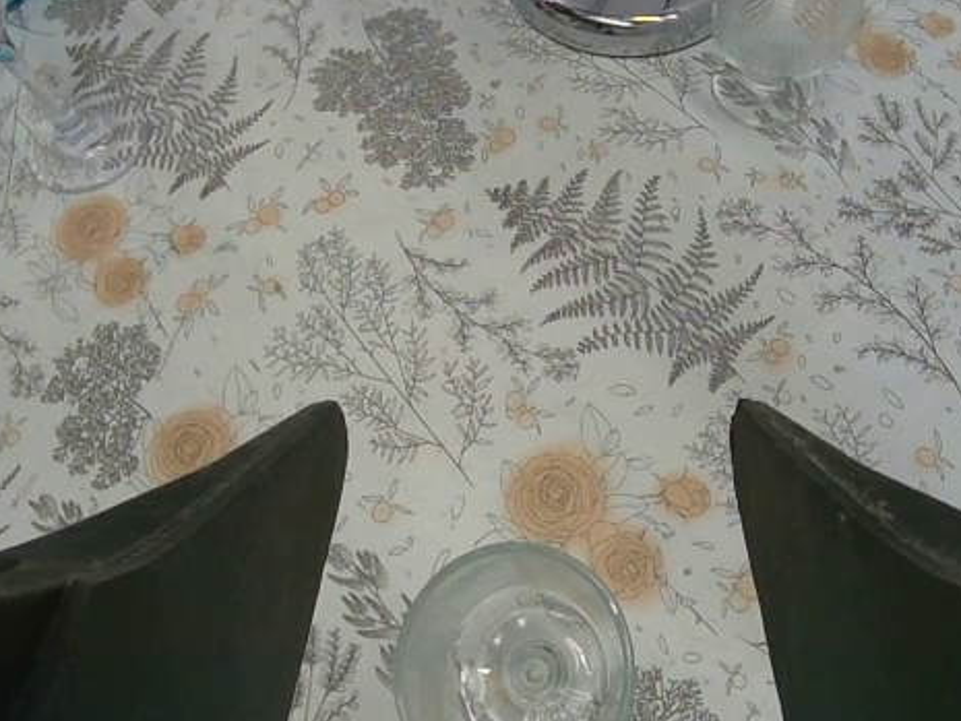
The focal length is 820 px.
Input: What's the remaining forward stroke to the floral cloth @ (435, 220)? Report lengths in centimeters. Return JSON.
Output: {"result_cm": 22.6}
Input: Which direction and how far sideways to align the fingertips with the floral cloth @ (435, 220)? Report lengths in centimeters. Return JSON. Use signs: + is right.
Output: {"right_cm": -5.6}
